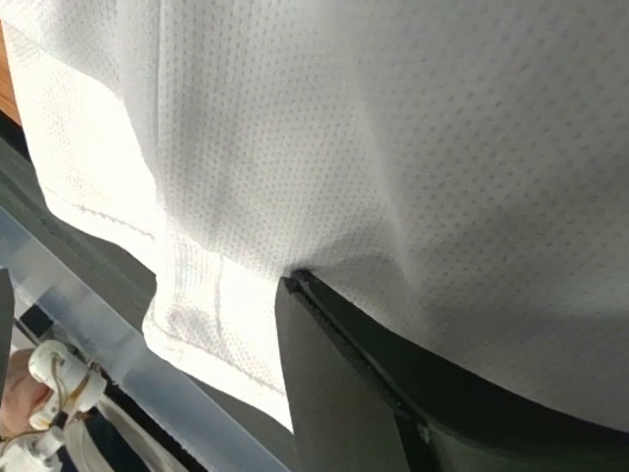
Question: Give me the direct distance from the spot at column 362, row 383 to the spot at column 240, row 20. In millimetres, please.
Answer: 52mm.

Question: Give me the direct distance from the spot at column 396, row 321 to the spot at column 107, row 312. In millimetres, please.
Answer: 308mm.

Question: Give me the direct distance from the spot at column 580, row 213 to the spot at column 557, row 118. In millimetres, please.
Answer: 14mm.

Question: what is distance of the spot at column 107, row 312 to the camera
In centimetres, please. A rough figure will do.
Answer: 41cm.

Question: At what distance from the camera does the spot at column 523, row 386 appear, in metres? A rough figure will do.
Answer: 0.13m.

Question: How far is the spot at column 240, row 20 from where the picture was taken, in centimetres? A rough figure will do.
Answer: 11cm.

